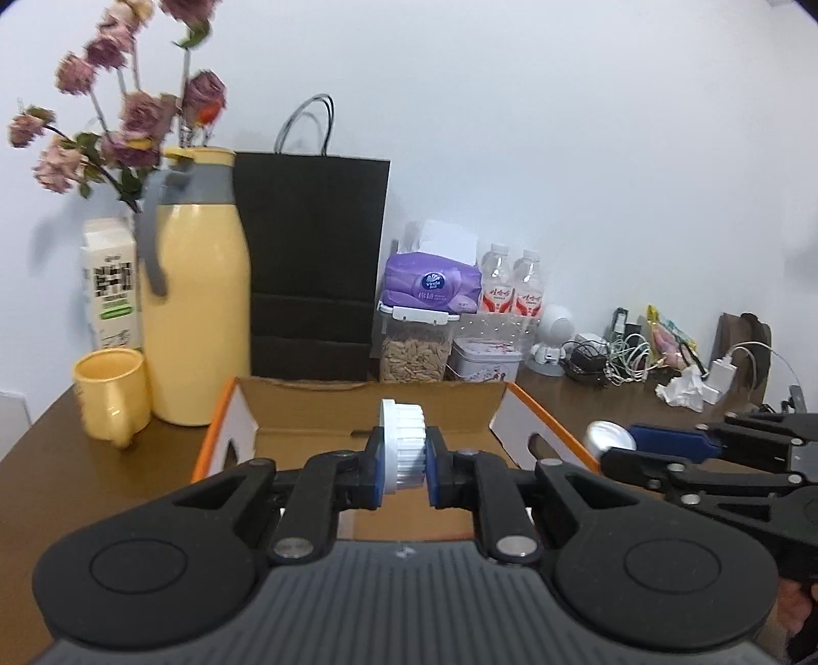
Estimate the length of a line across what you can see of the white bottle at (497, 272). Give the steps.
Physical size ≈ 12.0 cm
Edge pixels: (495, 311), (499, 244)
Apparent size = √((499 − 495)² + (311 − 244)²) = 67 px
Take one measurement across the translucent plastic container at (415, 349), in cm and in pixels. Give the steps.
Physical size ≈ 10.0 cm
Edge pixels: (382, 342), (449, 351)
Apparent size = √((449 − 382)² + (351 − 342)²) = 68 px
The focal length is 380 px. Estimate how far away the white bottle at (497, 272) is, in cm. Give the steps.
Distance from the camera = focal length × physical size ÷ apparent size = 380 × 12.0 ÷ 67 = 68.1 cm
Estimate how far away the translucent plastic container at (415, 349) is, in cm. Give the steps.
Distance from the camera = focal length × physical size ÷ apparent size = 380 × 10.0 ÷ 68 = 55.9 cm
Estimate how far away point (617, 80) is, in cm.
59.5
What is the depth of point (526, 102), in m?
0.59
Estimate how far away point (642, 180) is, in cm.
68.6
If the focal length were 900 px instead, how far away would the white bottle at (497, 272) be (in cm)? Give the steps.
Distance from the camera = focal length × physical size ÷ apparent size = 900 × 12.0 ÷ 67 = 161.2 cm
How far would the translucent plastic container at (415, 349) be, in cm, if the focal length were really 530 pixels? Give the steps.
Distance from the camera = focal length × physical size ÷ apparent size = 530 × 10.0 ÷ 68 = 77.9 cm
